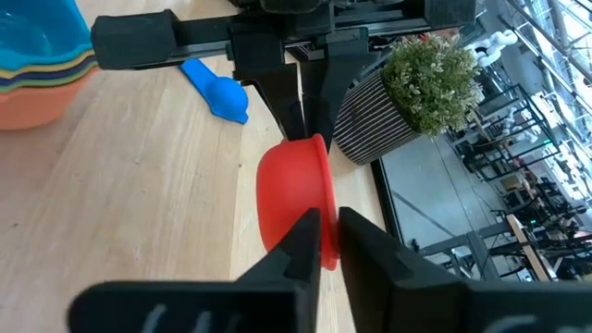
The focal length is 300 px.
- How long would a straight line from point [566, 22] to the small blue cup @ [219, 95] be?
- 221.8 inches
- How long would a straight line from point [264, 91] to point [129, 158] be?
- 5.5 inches
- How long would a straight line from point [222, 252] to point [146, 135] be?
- 4.6 inches
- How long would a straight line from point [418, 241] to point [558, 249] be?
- 42.9 inches
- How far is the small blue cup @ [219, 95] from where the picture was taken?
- 12.7 inches
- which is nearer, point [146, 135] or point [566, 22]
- Point [146, 135]
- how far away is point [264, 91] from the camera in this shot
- 5.8 inches
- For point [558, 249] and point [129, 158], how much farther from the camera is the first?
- 88.3 inches
